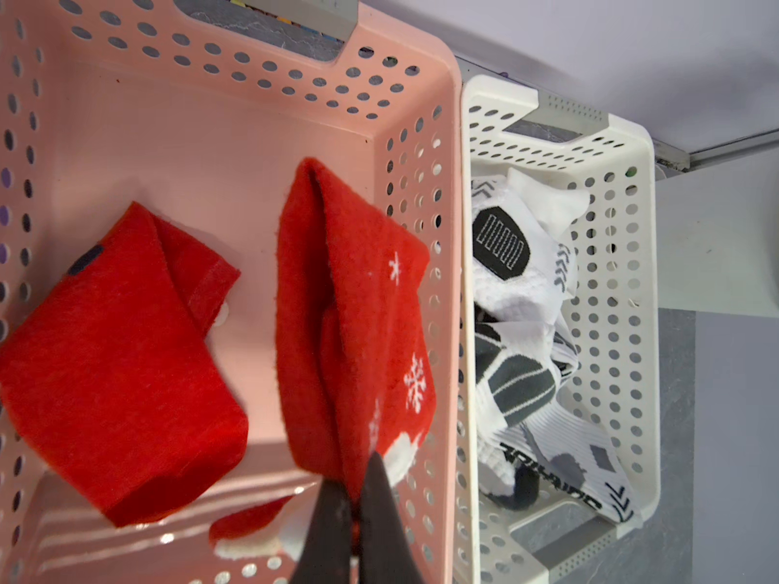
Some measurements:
Prompt: To get to the red sock seen at (118, 400), must the white basket seen at (605, 161) move right or left in the picture?
Response: left

Prompt: Is the red sock seen at (118, 400) narrower than 200 mm or not? Answer yes or no.
Response: Yes.

Prompt: To reach where the red sock seen at (118, 400) sits, must the white basket seen at (605, 161) move closer to the camera or farther from the camera?
Response: closer

Prompt: To put the red sock seen at (118, 400) at the white basket seen at (605, 161), which way in the frame must it move? Answer with up or down.
Response: up

